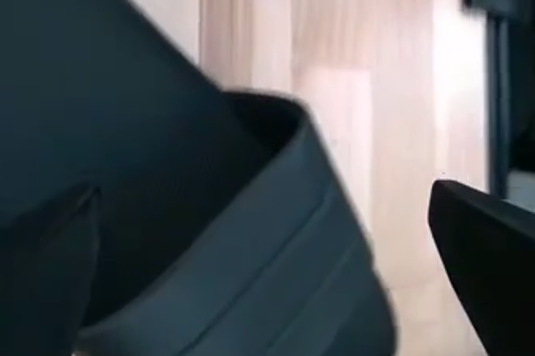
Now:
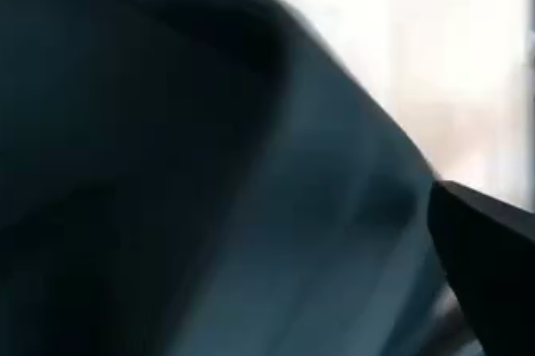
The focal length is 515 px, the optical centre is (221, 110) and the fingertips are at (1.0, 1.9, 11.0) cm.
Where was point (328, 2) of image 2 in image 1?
[335, 136]
